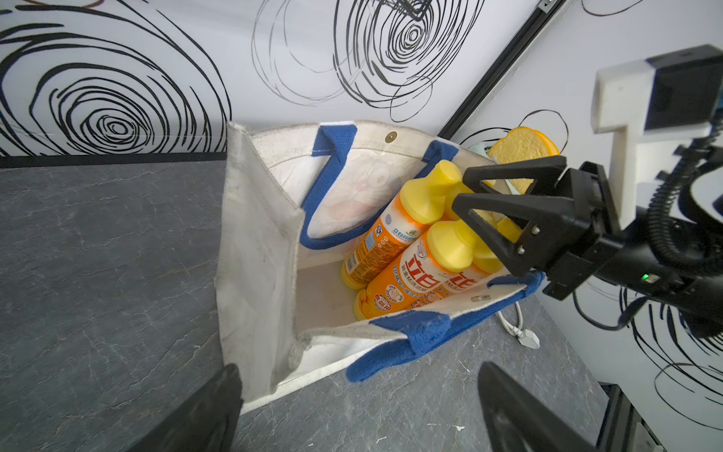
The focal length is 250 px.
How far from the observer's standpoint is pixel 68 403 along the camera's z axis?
0.225 metres

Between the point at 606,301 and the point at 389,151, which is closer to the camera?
the point at 389,151

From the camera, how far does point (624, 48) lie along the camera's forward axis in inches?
19.31

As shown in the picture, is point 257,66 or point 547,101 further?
point 547,101

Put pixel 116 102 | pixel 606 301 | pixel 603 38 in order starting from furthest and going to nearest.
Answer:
pixel 606 301
pixel 603 38
pixel 116 102

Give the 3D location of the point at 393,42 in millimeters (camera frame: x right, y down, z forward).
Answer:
(65, -326, 471)

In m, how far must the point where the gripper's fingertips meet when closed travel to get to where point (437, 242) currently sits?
0.177

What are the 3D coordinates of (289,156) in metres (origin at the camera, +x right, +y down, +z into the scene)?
(-0.054, -0.054, 0.199)

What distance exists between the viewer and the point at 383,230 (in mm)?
311

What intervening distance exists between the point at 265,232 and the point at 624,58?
73.5 cm

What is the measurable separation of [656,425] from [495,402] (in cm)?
83.4

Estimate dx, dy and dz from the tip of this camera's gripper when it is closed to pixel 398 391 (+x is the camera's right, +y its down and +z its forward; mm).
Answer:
(58, 167, 265)

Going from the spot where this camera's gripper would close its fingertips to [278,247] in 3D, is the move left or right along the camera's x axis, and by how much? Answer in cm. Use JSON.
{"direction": "left", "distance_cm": 5.4}

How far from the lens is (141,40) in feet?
1.003

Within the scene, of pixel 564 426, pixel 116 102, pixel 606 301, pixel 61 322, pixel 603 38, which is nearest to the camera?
pixel 564 426

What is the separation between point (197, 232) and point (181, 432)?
34.1cm

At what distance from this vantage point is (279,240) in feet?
0.544

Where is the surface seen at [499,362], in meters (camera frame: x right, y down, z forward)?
(0.263, 0.233, 0.470)

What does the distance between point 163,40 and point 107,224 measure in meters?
0.225

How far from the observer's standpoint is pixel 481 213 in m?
0.232

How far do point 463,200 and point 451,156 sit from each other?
0.101 meters

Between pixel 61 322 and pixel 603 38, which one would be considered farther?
pixel 603 38

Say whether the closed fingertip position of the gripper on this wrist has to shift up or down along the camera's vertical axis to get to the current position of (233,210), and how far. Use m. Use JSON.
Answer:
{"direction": "up", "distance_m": 0.064}

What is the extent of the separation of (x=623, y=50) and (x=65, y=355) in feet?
3.094

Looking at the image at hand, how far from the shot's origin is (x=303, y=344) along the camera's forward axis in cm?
10.7

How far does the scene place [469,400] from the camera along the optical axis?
402 millimetres

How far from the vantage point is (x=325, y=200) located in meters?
0.286
